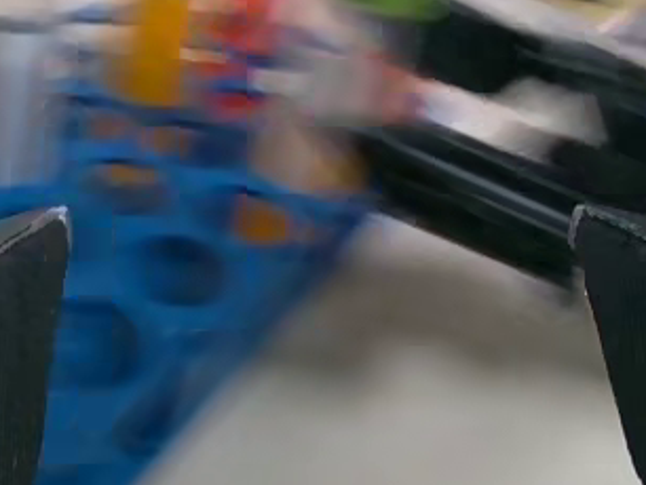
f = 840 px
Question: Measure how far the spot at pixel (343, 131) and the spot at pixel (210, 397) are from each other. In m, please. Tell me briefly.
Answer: The distance of the spot at pixel (343, 131) from the spot at pixel (210, 397) is about 0.09m.

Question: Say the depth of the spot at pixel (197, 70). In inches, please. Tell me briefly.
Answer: The spot at pixel (197, 70) appears at a camera distance of 12in.

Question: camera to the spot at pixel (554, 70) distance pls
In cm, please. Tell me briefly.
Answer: In this image, the depth of the spot at pixel (554, 70) is roughly 27cm.

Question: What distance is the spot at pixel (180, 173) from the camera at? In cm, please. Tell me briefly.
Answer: Relative to the camera, the spot at pixel (180, 173) sits at a depth of 25cm.

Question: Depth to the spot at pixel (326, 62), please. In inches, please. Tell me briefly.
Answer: The camera sees the spot at pixel (326, 62) at a depth of 10in.

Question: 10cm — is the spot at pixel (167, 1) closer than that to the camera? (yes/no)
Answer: no

